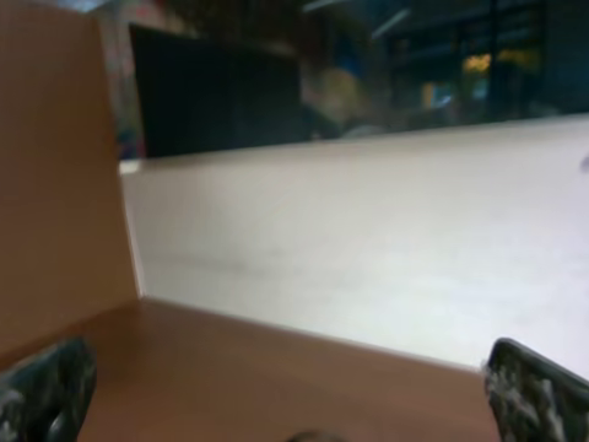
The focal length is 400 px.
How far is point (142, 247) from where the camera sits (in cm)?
111.0

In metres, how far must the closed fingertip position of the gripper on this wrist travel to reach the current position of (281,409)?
0.558

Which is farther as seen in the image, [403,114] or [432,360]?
[403,114]

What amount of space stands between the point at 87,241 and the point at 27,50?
46.1 centimetres

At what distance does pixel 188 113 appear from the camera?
1.381m

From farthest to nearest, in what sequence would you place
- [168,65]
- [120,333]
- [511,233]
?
1. [168,65]
2. [120,333]
3. [511,233]

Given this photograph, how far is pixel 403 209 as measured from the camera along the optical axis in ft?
2.239

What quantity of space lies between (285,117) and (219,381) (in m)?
1.203

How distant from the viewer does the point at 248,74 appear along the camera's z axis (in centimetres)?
159.9

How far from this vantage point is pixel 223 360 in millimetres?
745

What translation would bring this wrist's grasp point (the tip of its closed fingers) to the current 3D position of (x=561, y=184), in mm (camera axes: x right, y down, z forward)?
(370, -84, 455)

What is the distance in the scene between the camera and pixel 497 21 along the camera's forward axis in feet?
4.473

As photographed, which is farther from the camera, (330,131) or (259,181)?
(330,131)

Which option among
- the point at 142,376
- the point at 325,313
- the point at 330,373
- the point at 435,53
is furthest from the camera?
the point at 435,53

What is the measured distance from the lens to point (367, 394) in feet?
2.001

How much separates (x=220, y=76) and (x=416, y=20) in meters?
0.782

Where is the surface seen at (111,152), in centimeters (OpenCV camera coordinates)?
(-49.1, -18.2, 105.6)

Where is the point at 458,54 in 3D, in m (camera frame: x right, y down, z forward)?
(0.607, -0.616, 1.471)

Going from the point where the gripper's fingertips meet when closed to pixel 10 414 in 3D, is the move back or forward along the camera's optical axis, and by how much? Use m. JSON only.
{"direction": "back", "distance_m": 0.027}

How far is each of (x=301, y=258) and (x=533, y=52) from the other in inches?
44.03

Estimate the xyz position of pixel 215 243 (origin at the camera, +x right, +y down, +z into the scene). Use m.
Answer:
(-0.189, 0.054, 0.950)

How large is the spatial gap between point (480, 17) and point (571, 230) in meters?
1.138

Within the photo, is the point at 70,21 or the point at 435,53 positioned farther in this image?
the point at 435,53

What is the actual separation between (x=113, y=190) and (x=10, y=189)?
24.8 centimetres

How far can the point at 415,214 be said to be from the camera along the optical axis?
67.2 centimetres

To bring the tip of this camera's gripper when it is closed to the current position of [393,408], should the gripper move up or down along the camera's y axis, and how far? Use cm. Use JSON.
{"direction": "down", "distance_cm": 23.5}

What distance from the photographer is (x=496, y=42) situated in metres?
1.378
